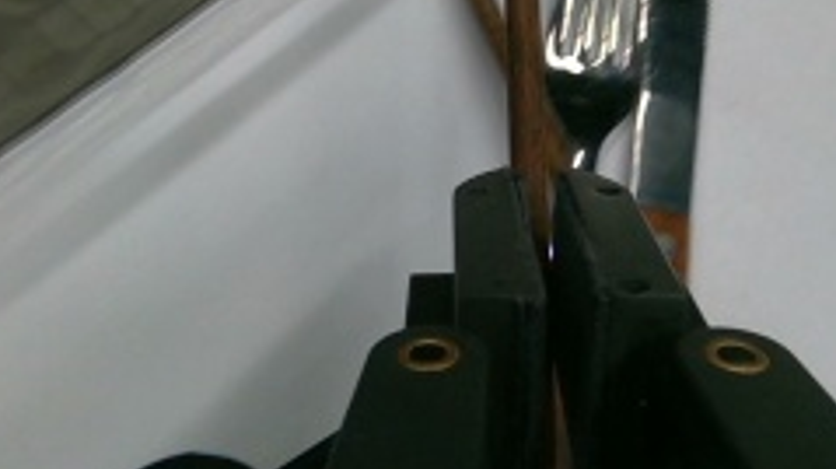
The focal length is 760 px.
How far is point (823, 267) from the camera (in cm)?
16.5
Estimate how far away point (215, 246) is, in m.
0.160
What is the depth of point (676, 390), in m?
0.068
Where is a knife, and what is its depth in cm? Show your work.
Pixel: (666, 117)
Endpoints: (641, 84), (696, 89)
Apparent size = sqrt((696 - 641)^2 + (89 - 84)^2) = 55 px
True size ≈ 1.4 cm
Distance = focal length * true size / apparent size = 760 * 1.4 / 55 = 19.3 cm
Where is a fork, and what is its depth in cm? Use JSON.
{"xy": [596, 36], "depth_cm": 18.9}
